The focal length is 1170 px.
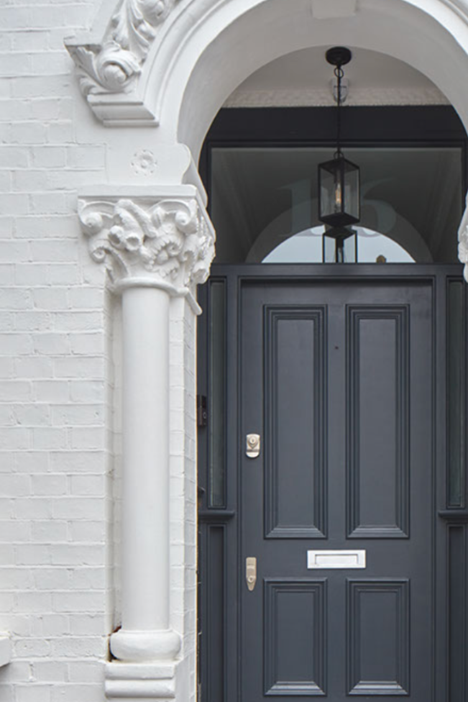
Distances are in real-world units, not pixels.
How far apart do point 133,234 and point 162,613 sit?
151 centimetres

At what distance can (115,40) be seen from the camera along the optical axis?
15.7 ft

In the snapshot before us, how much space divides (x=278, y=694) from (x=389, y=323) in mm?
1922

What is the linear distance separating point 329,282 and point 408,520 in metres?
1.25

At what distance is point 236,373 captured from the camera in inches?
232

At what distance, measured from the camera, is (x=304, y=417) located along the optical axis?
588cm

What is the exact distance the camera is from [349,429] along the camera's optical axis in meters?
5.85

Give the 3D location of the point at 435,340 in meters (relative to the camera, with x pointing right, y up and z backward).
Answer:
(1.01, 0.05, -5.90)

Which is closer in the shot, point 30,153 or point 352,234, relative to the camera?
point 30,153

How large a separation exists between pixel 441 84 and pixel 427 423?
5.45 ft

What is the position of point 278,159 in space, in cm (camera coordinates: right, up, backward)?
(23, 100, -615)

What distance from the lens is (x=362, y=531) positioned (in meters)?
5.79

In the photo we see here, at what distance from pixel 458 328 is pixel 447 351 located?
0.13 metres

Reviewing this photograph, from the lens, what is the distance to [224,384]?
5.90 meters

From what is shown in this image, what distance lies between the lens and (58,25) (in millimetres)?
4890

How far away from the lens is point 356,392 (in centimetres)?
588

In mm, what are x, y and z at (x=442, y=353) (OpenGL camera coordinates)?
(1044, -11, -5872)

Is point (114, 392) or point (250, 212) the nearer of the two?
point (114, 392)

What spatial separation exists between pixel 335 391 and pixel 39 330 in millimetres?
1737

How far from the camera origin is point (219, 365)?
234 inches

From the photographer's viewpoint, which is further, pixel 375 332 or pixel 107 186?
pixel 375 332
